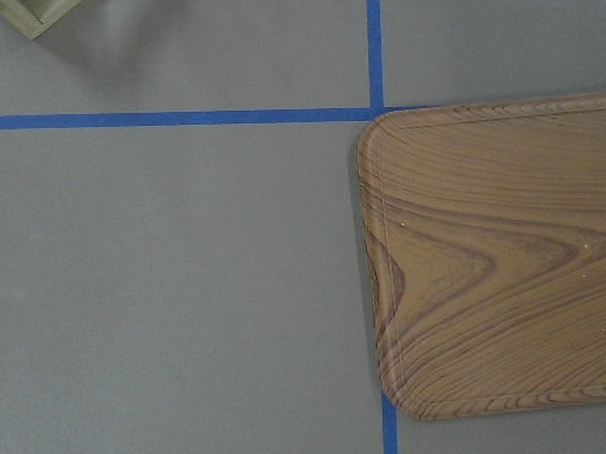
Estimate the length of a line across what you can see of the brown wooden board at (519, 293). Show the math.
Physical span: about 21.3 cm
Edge pixels: (503, 103), (530, 408)
Apparent span = sqrt((530 - 503)^2 + (408 - 103)^2) = 306 px
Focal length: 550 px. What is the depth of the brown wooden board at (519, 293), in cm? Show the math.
Distance from the camera = focal length * physical span / apparent span = 550 * 21.3 / 306 = 38.3 cm
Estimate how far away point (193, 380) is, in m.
0.389
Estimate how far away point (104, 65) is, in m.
0.409
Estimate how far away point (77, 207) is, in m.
0.400
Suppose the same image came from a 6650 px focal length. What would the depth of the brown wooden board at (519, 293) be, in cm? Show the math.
Distance from the camera = focal length * physical span / apparent span = 6650 * 21.3 / 306 = 462.9 cm
